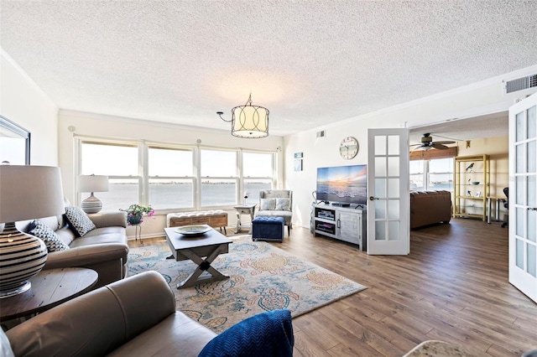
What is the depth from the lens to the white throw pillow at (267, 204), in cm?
565.8
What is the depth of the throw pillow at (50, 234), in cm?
207.0
